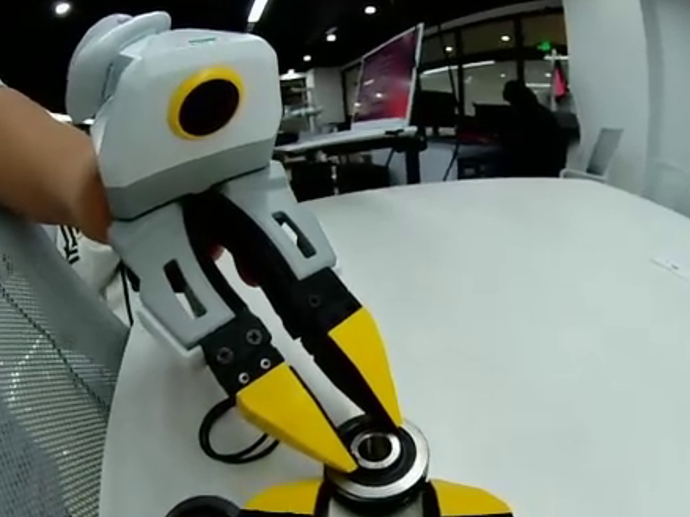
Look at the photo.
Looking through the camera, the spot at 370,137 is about 60.1 cm away.
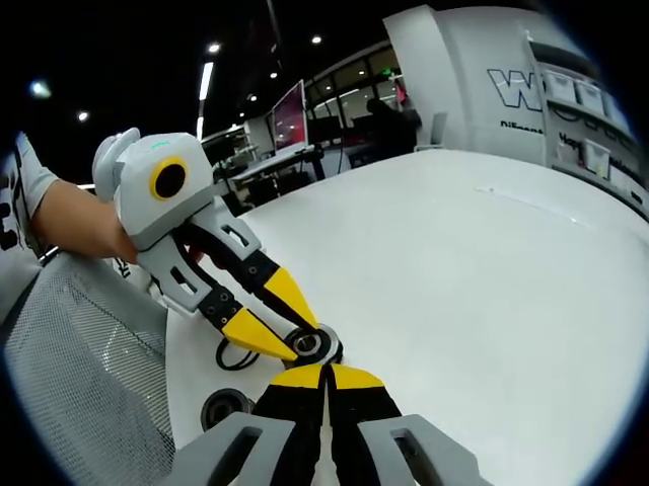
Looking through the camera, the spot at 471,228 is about 24.1 cm away.
